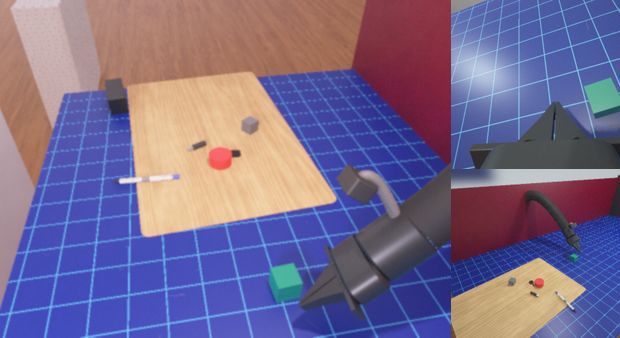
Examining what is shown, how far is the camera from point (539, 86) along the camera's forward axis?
9.67 inches

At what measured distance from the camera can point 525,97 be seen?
24.9 cm

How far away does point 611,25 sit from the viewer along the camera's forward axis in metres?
0.228

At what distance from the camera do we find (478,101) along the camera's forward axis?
29.3cm

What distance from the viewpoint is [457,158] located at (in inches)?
10.25

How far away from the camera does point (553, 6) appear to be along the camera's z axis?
0.319m

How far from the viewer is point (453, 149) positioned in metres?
0.271

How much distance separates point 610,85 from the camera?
156 millimetres
